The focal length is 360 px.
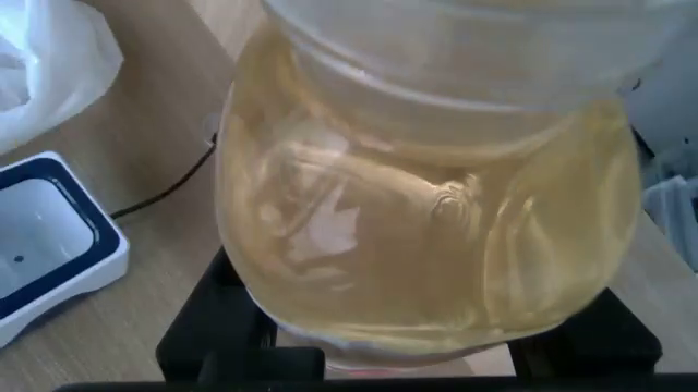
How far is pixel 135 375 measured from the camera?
269 millimetres

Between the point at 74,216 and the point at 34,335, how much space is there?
0.09m

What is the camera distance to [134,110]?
1.185 feet

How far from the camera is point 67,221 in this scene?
9.20 inches

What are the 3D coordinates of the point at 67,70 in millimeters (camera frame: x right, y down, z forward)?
(-217, -95, 273)

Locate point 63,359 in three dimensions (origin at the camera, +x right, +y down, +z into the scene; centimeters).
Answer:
(-20.1, 11.9, 24.9)

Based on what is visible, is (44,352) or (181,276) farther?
(181,276)

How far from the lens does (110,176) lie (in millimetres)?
319

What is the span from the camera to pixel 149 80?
388mm

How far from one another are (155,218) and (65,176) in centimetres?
9.3

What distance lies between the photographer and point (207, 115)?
407 mm

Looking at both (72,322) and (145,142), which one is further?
(145,142)

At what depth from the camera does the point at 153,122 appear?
0.37m

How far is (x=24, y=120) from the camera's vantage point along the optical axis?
244 mm

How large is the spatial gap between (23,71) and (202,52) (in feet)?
0.72

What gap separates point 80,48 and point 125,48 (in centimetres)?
11.2
